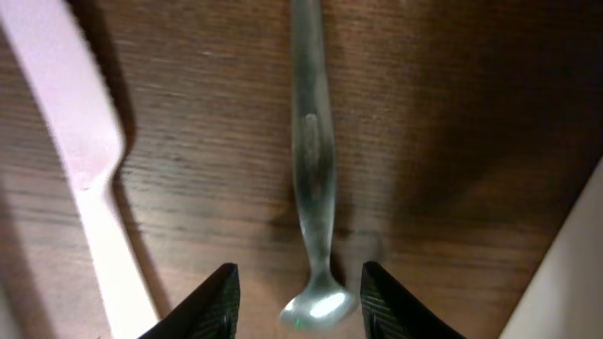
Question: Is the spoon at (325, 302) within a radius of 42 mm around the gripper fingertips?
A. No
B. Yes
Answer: B

